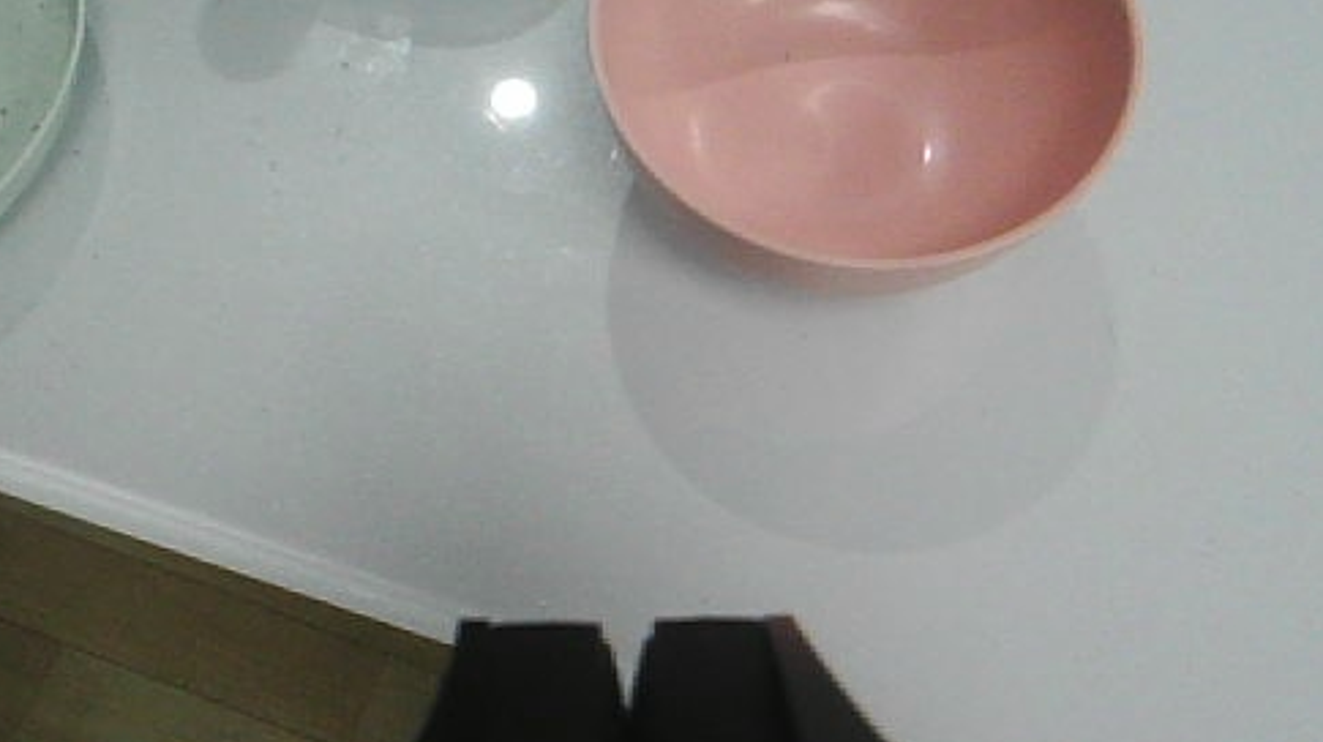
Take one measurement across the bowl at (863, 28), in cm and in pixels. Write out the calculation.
True size ≈ 13.6 cm
Opposite edges: (591, 16), (1135, 65)
Size in pixels = √((1135 − 591)² + (65 − 16)²) = 546 px
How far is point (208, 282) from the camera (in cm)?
36.4
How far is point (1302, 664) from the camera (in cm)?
32.8
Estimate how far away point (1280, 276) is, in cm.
36.7
